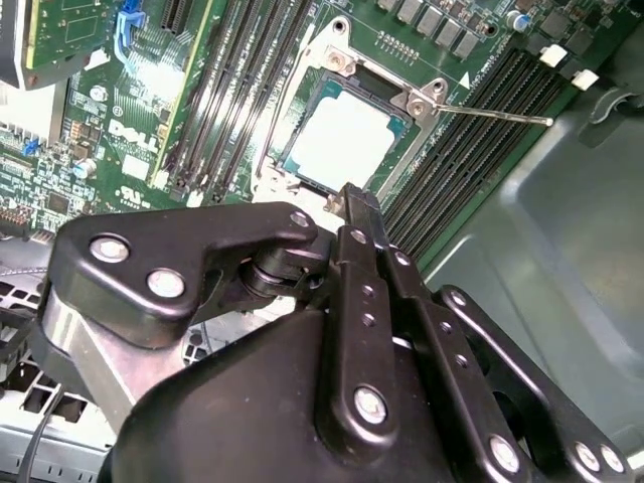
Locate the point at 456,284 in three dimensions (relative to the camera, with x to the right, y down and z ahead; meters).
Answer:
(0.078, 0.026, 0.229)

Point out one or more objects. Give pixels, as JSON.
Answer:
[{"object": "thin locking lever", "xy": [503, 117]}]

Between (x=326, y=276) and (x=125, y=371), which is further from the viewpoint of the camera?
(x=326, y=276)

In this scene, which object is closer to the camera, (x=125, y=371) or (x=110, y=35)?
(x=125, y=371)

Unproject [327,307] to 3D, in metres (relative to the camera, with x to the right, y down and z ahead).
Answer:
(0.002, 0.016, 0.095)

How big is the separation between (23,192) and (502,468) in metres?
0.273

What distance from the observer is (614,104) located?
6.90 inches

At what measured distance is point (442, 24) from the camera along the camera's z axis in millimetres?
176

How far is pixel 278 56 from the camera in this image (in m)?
0.187

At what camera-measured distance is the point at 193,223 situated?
0.090 meters

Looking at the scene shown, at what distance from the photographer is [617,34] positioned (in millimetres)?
182

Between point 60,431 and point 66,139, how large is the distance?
17.1cm

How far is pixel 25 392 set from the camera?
0.236m

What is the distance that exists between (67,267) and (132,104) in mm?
164

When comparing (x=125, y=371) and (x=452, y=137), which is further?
(x=452, y=137)

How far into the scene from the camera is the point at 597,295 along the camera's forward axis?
15.0 centimetres

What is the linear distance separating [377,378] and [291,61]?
0.537ft

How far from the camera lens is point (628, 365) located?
13.0 centimetres
